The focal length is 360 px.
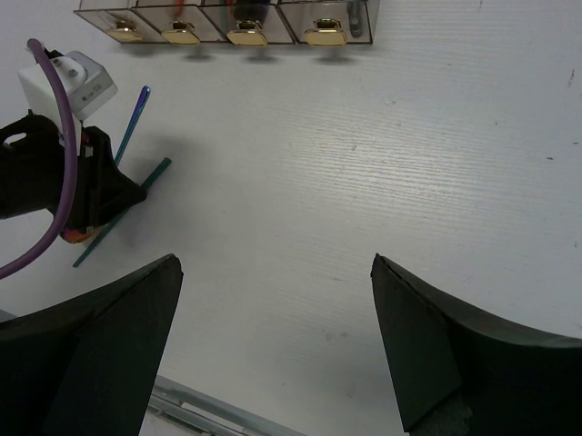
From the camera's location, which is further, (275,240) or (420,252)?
(275,240)

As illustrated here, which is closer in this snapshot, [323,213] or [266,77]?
[323,213]

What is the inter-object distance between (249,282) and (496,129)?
27.3cm

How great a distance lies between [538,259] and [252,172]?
275 mm

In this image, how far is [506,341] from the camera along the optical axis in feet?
0.201

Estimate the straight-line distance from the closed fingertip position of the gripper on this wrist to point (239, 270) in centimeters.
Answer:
23.5

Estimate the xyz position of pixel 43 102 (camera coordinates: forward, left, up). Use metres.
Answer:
(0.272, 0.192, 0.094)

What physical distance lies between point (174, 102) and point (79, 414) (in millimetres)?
394

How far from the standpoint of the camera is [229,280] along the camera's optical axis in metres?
0.380

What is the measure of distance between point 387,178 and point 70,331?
0.302 meters

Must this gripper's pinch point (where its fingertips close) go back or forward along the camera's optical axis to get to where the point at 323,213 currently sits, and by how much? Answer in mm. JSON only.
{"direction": "forward", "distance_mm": 203}

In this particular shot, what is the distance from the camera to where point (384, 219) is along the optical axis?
13.14 inches

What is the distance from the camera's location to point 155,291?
0.120 m

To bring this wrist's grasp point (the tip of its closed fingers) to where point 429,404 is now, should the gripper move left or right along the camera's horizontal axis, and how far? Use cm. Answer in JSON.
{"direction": "right", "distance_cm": 4.1}

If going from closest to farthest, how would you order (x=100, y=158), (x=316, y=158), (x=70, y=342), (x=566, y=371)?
(x=566, y=371) < (x=70, y=342) < (x=100, y=158) < (x=316, y=158)

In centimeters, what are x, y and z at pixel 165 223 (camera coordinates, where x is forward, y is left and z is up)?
(41.0, 14.5, -0.1)

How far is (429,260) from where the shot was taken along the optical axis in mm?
320

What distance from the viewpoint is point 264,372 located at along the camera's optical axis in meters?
0.362

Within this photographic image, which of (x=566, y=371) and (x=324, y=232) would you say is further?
(x=324, y=232)

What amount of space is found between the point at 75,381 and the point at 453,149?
1.069 feet

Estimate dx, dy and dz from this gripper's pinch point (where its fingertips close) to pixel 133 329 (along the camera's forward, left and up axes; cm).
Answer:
(-4.6, 4.0, -1.4)

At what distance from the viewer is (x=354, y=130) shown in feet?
1.141

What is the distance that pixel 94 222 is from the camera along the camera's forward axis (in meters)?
0.342

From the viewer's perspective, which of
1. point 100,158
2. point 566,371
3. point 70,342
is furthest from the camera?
point 100,158

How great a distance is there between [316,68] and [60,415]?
0.359 m

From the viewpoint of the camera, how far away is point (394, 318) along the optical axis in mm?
118

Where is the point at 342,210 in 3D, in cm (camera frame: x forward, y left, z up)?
(34.7, -5.0, 1.3)
